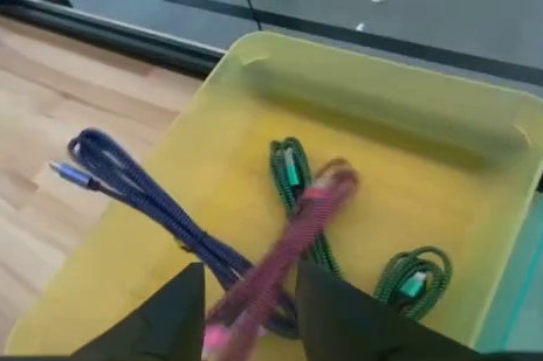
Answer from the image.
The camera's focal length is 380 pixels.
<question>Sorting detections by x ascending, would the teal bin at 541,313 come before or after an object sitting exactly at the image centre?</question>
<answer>after</answer>
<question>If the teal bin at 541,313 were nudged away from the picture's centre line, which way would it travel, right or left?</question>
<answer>right</answer>
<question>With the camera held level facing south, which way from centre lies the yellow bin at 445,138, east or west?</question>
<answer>west</answer>
